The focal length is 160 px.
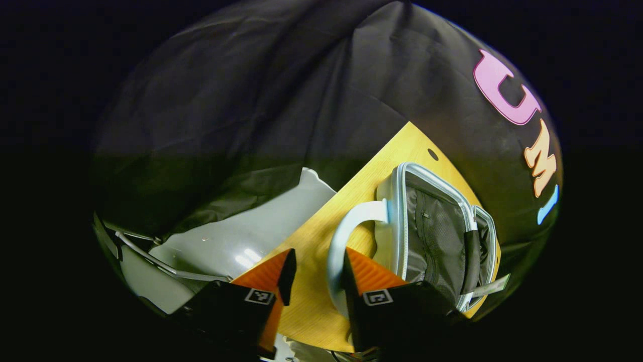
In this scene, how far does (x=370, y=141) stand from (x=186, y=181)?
2.468ft

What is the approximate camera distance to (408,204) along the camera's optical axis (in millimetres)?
204

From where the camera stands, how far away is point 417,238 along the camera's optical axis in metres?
0.170

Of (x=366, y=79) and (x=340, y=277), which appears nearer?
(x=340, y=277)

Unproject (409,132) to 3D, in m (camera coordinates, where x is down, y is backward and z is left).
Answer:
(-0.198, -0.464, -0.299)

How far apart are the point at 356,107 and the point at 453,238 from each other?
2.078 ft

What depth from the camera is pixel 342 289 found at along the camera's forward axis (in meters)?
0.100

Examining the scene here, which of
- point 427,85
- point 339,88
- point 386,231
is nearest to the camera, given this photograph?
point 386,231

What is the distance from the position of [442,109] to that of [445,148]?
0.182 meters

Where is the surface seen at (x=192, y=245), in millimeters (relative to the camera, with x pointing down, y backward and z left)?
(312, -490, 572)

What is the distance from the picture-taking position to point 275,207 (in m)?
0.773

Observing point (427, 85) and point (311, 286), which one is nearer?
point (311, 286)

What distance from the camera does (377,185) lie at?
0.245 meters

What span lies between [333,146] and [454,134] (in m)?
0.582

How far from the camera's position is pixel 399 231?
5.39 inches

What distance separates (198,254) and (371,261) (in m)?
0.741

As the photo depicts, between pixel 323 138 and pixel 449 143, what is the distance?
59.4 cm

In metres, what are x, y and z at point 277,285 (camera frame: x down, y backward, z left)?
(0.069, -0.076, 0.026)

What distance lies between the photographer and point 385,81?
1.522ft

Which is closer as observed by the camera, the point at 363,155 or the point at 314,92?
the point at 314,92

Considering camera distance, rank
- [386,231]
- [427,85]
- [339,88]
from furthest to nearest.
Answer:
1. [339,88]
2. [427,85]
3. [386,231]

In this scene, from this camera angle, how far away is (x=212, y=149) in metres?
0.383

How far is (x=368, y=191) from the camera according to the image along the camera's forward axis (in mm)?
230
